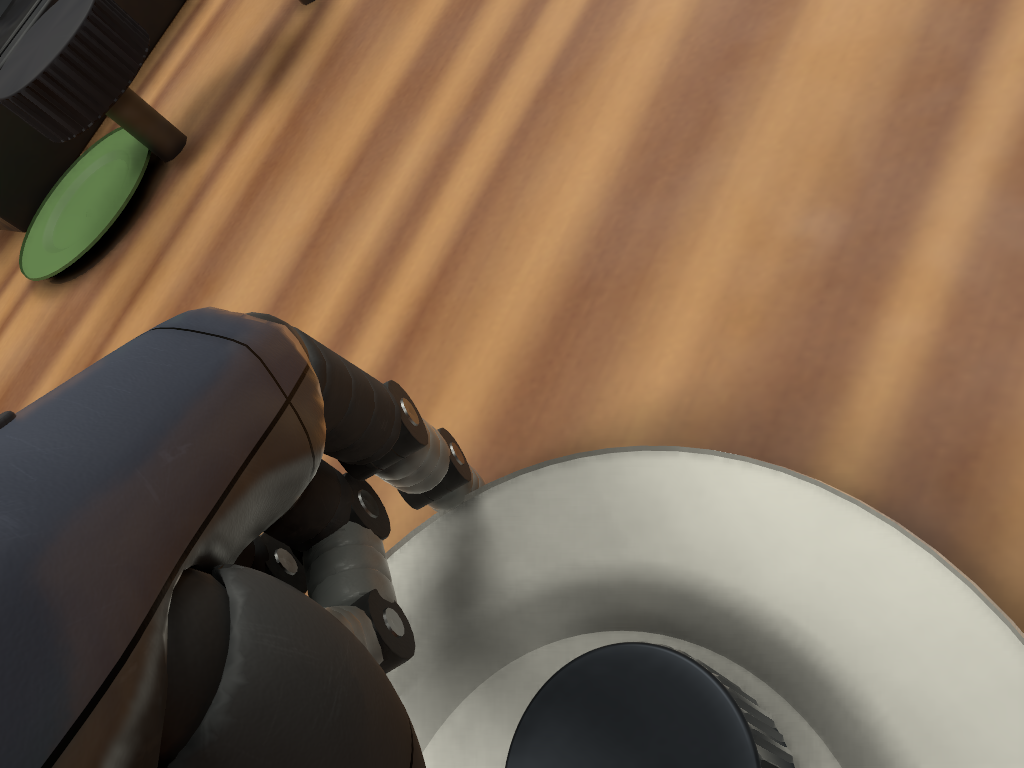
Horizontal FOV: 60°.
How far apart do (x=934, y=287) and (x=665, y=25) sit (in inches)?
5.52

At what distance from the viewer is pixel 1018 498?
16.3cm

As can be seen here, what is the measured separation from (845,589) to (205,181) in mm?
356

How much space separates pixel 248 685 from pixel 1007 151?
19.3 centimetres

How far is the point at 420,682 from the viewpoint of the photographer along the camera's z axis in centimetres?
20.0

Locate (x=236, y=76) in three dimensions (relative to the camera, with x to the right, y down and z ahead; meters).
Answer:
(-0.142, -0.158, 0.458)

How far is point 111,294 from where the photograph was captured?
41.3cm

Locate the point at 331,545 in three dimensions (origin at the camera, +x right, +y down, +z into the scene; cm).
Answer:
(-3.5, 3.2, 17.4)

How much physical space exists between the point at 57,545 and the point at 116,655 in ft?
0.037

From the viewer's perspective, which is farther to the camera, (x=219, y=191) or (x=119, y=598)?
(x=219, y=191)

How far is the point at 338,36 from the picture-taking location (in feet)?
1.362

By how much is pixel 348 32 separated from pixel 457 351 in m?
0.220

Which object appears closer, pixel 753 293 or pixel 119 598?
pixel 119 598

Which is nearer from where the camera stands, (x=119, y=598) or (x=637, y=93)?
(x=119, y=598)

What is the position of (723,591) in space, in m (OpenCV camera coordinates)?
(0.040, 0.040, 0.170)

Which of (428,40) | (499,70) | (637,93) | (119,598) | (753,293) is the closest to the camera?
(119,598)

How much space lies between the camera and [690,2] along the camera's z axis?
28.5 cm

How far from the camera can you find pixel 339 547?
0.569 ft

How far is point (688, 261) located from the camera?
0.233 metres

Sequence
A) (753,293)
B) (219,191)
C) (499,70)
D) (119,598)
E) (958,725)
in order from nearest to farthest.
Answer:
(119,598) → (958,725) → (753,293) → (499,70) → (219,191)

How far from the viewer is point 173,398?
0.354 feet

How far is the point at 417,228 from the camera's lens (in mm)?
307

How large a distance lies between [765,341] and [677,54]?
0.115 metres
